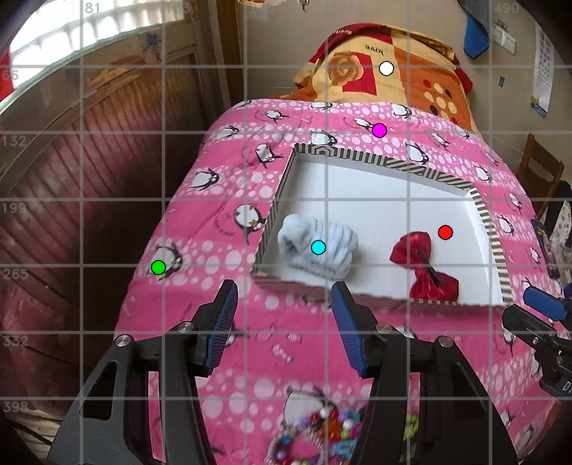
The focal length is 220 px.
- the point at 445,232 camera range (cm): 25.8
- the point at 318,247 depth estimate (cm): 21.2
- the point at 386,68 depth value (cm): 42.1
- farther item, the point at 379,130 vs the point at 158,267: point at 379,130
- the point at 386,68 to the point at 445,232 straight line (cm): 47.6
